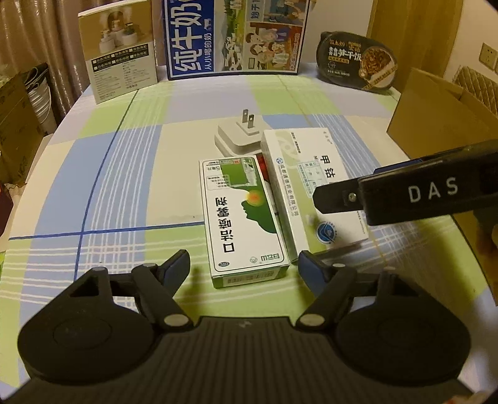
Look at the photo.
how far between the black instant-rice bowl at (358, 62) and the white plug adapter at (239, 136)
37.9 centimetres
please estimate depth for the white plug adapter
24.5 centimetres
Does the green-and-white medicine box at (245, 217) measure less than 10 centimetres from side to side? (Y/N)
Y
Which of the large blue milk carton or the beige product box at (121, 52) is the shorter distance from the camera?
the beige product box
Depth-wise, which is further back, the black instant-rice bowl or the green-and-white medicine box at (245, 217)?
the black instant-rice bowl
